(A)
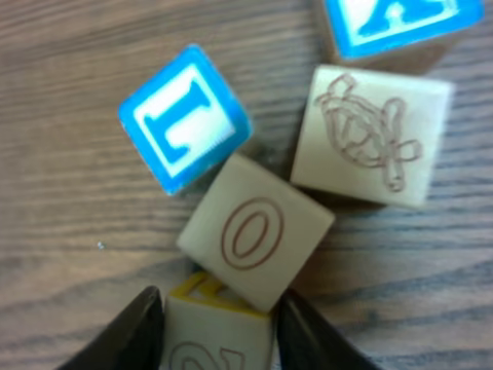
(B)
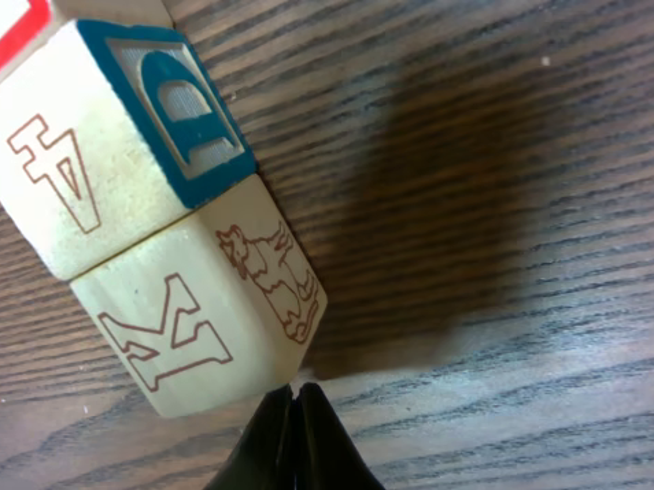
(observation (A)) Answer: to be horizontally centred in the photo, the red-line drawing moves left.
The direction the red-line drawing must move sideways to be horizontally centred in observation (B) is right.
